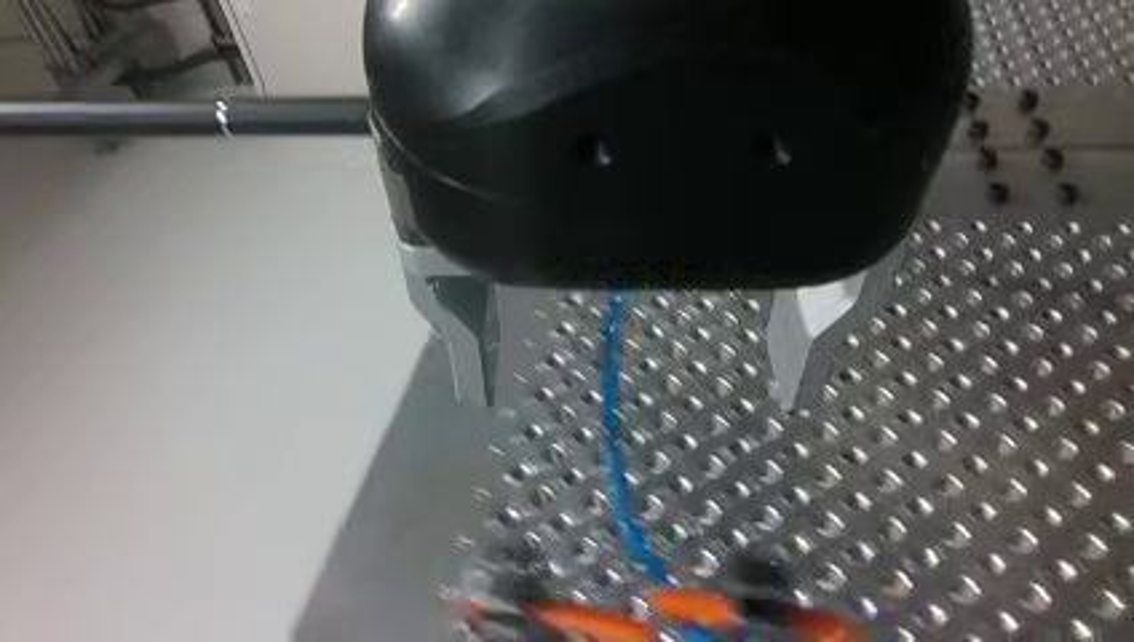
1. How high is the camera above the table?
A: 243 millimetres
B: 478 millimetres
A
